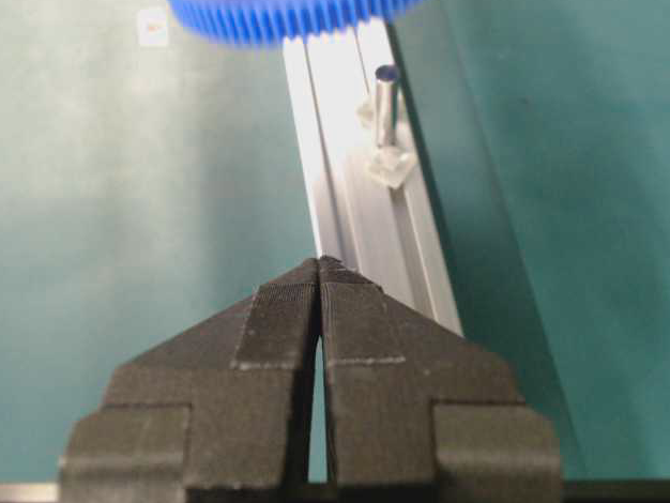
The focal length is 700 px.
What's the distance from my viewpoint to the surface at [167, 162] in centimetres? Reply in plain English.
Looks like 39.7cm.
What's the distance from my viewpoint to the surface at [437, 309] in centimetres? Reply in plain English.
Looks like 32.5cm.
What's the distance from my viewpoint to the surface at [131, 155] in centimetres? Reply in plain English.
Looks like 40.1cm.
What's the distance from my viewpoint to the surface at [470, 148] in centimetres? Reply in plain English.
Looks like 38.7cm.
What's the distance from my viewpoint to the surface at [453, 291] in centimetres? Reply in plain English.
Looks like 35.0cm.
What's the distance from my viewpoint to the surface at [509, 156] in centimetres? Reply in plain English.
Looks like 38.3cm.
